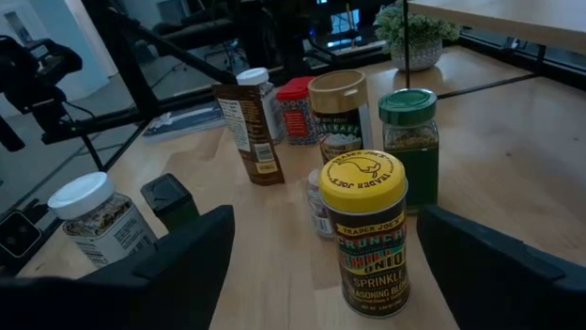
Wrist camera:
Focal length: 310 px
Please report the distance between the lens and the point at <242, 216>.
34.2 centimetres or so.
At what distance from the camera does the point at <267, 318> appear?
Roughly 23.1 centimetres from the viewpoint.
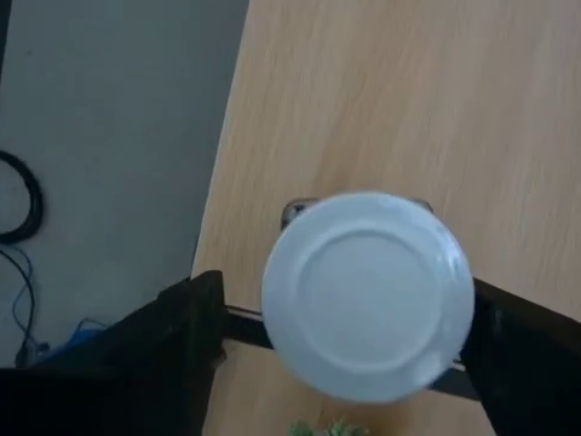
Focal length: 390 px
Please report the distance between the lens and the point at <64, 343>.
120.4 centimetres or so.
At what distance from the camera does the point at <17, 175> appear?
Roughly 117.4 centimetres from the viewpoint.
